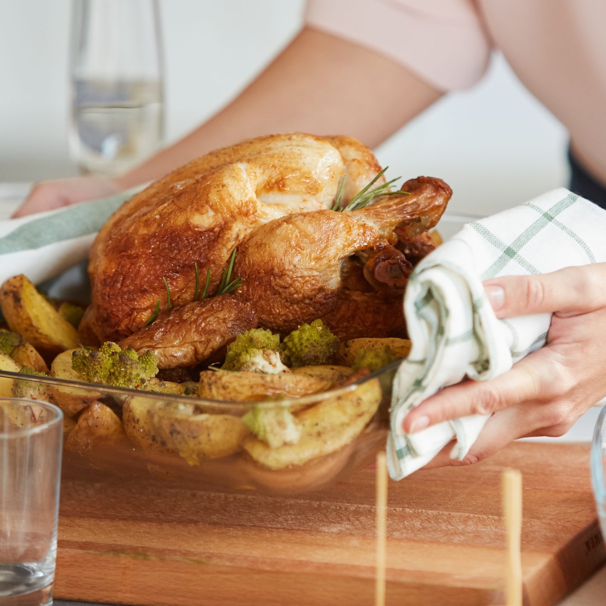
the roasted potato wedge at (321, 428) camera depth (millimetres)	979
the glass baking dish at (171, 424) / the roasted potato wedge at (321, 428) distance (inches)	3
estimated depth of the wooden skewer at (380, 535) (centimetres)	91
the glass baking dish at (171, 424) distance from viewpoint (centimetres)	98
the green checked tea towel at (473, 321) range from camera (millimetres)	957
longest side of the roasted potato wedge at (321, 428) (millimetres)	79
